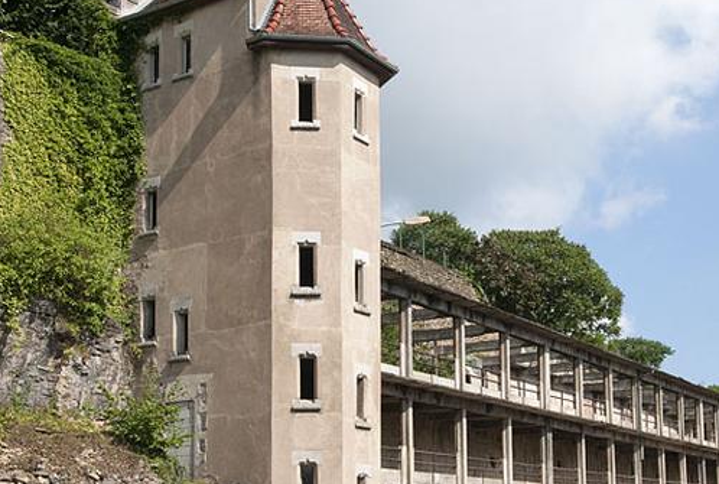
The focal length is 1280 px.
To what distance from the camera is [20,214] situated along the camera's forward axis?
1210 inches

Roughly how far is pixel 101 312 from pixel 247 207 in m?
4.28

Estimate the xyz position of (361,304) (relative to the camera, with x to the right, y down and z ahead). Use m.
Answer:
(0.06, 1.53, 31.63)

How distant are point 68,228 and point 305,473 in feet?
26.4

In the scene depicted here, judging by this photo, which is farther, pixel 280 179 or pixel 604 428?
pixel 604 428

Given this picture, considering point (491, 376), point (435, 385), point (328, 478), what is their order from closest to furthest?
point (328, 478), point (435, 385), point (491, 376)

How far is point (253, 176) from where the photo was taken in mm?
31515

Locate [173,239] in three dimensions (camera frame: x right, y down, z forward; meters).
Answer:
(-4.66, -0.07, 32.69)

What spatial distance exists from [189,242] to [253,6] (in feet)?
19.9

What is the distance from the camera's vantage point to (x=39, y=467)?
2315 cm

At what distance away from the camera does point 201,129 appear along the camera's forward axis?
32824mm

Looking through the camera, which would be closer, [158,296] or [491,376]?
[158,296]

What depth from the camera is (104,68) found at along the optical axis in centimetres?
3387

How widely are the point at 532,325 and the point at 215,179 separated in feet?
50.2

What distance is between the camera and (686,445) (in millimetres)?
56438

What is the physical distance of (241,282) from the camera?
31.1 metres

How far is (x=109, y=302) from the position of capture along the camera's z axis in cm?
3132

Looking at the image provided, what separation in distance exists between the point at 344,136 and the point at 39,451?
1156cm

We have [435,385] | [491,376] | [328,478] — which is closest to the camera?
[328,478]

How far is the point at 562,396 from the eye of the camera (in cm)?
4780

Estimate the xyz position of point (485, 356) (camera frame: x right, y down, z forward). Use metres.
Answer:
(5.08, 4.59, 51.37)

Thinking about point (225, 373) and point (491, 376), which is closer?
point (225, 373)

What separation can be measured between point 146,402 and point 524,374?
2652 centimetres
